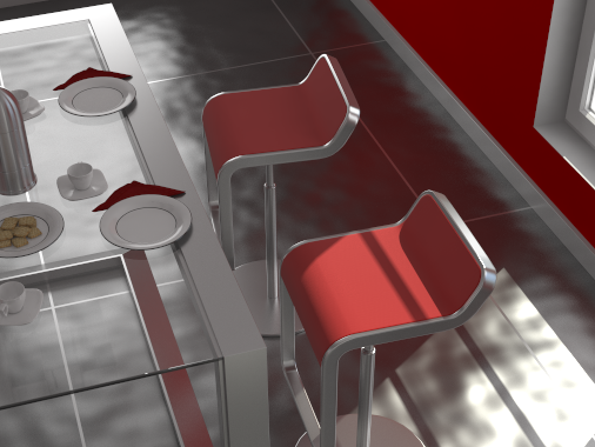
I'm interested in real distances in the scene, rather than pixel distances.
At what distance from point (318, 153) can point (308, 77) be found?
0.39 metres

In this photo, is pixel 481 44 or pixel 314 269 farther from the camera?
pixel 481 44

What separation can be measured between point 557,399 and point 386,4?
2548 millimetres

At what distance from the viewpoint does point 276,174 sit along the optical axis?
437 cm

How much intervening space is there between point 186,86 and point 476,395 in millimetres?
2294

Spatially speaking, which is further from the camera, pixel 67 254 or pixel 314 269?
pixel 314 269

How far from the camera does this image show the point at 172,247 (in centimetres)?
236

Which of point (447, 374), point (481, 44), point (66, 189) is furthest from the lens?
point (481, 44)

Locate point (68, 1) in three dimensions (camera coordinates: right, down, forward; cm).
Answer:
(-126, -122, 575)

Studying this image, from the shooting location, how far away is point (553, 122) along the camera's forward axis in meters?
4.10

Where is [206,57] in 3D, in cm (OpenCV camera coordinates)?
(-45, -82, 520)

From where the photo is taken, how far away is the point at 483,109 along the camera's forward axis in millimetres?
4453

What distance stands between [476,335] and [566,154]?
80cm

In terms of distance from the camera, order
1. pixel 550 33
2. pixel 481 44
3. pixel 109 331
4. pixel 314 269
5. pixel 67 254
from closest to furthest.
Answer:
pixel 109 331
pixel 67 254
pixel 314 269
pixel 550 33
pixel 481 44

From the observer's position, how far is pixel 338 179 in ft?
14.2

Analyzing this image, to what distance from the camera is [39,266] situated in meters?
2.30

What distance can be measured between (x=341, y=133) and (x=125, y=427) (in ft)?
3.73

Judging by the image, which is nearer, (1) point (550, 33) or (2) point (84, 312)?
(2) point (84, 312)

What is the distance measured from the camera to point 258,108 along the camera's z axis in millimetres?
3349

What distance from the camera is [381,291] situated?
2631 mm

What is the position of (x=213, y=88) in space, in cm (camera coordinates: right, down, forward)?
(-40, -63, 495)

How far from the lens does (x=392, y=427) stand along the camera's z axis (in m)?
3.23

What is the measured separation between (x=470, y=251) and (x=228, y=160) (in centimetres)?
87
